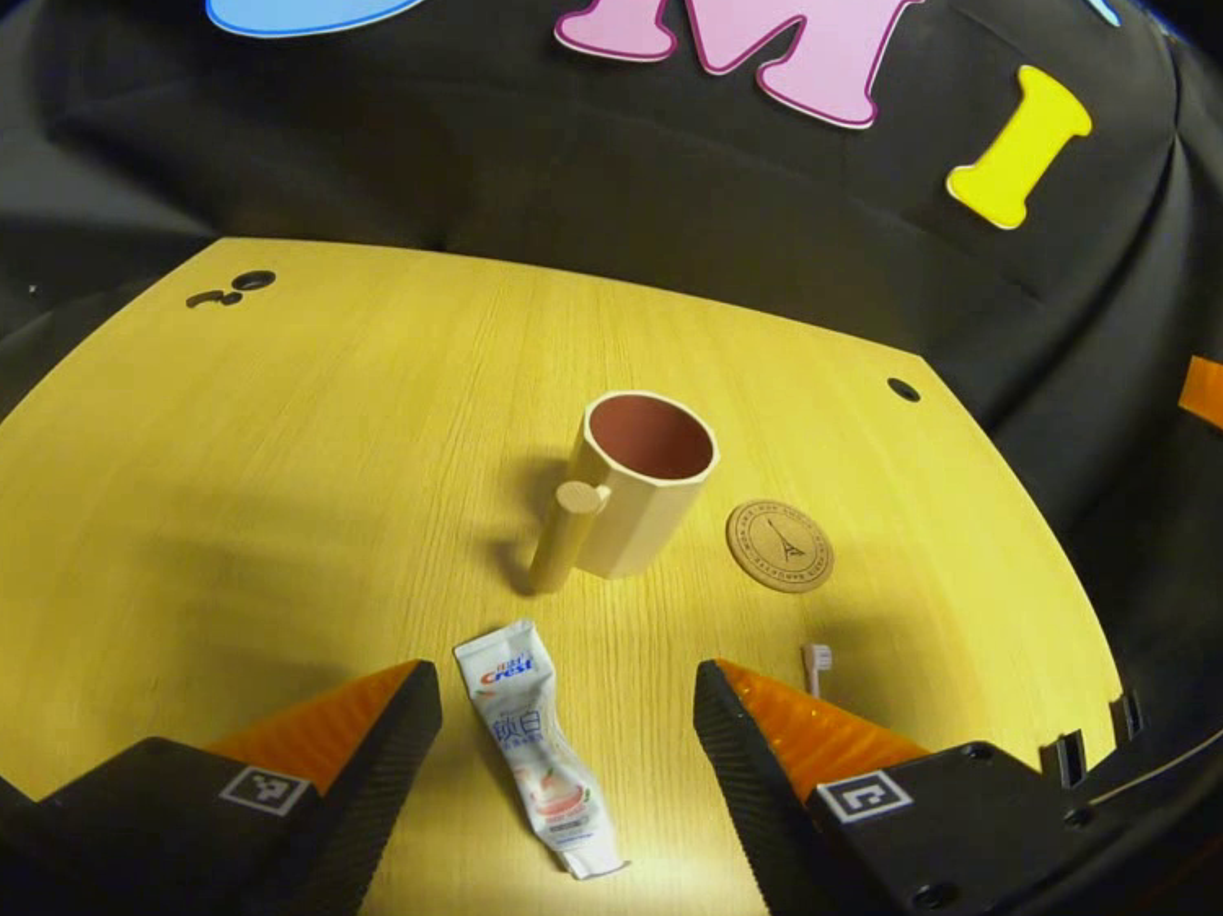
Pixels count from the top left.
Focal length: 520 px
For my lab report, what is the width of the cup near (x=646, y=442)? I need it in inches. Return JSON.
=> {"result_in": 3}
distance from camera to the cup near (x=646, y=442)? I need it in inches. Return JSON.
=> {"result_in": 12}
